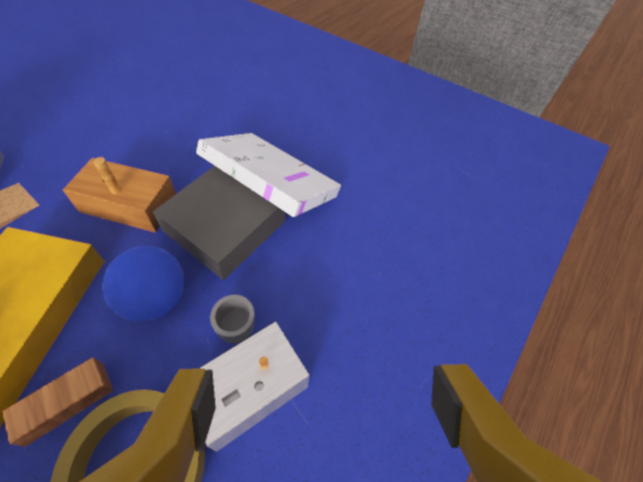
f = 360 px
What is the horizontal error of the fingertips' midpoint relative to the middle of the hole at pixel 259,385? 4.9 cm
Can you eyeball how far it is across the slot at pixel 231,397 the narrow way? 0.7 cm
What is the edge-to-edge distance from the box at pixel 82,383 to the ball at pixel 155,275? 3.6 cm
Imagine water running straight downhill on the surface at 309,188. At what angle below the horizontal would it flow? 28°
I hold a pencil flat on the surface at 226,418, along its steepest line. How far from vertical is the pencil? 90°
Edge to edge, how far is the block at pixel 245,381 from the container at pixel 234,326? 1.2 cm
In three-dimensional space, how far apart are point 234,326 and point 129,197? 17.5 cm
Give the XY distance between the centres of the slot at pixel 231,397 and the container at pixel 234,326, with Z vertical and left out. 6.9 cm
